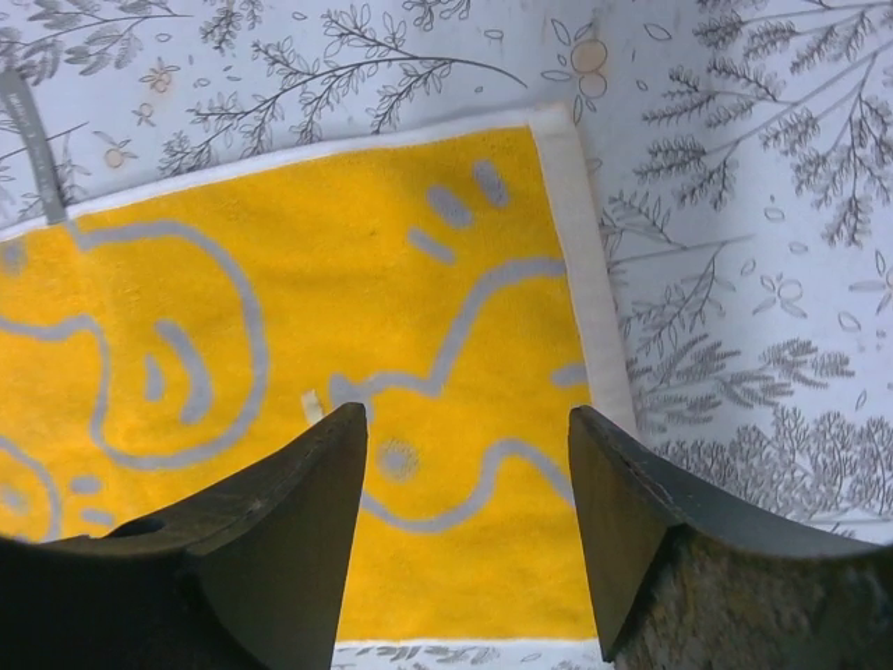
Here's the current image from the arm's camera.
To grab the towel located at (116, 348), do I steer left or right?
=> left
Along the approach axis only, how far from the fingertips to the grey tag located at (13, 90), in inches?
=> approx. 6.8 in
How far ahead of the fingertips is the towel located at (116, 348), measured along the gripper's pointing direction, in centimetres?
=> approx. 9.9 cm
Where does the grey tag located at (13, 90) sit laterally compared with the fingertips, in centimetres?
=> left: 20.3 cm
